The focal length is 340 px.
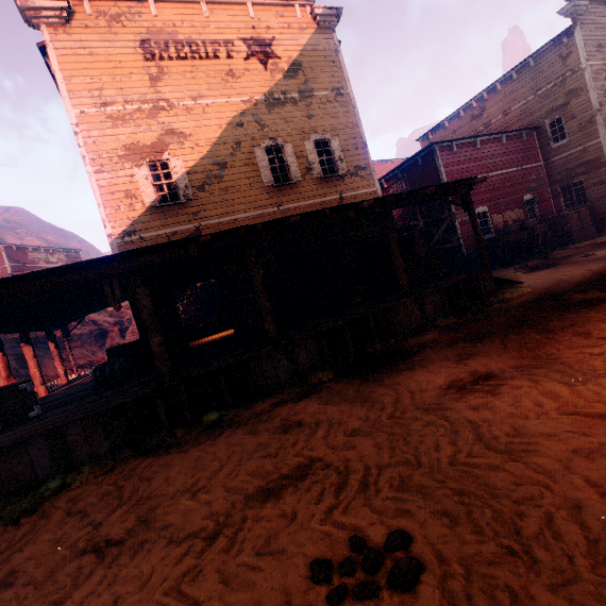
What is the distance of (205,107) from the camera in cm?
1148

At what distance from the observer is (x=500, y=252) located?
17.3 m

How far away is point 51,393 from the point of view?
1177cm

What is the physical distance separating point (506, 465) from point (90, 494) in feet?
18.6

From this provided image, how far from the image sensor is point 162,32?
1109 centimetres

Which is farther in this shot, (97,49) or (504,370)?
(97,49)

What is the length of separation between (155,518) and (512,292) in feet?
35.3

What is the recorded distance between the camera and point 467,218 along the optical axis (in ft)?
59.7

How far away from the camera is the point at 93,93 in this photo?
1026 cm

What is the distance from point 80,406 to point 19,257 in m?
37.5

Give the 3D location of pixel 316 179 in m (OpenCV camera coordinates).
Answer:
(0.50, -4.69, 12.86)

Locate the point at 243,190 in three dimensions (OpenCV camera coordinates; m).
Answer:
(-2.06, -3.90, 11.80)

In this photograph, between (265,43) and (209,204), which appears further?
(265,43)

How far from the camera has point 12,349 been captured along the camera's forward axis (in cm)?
1910

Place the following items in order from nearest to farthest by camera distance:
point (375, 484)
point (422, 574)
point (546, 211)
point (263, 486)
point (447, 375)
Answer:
point (422, 574) < point (375, 484) < point (263, 486) < point (447, 375) < point (546, 211)

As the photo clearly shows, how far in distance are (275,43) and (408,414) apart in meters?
13.9

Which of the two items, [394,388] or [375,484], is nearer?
[375,484]

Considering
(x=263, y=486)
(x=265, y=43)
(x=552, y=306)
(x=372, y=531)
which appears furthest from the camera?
(x=265, y=43)

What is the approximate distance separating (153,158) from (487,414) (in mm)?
11266

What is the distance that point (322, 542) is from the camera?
115 inches

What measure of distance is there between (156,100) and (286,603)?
1299cm

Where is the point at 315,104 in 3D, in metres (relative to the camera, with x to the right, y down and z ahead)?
(0.46, -7.61, 13.02)

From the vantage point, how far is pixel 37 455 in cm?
614
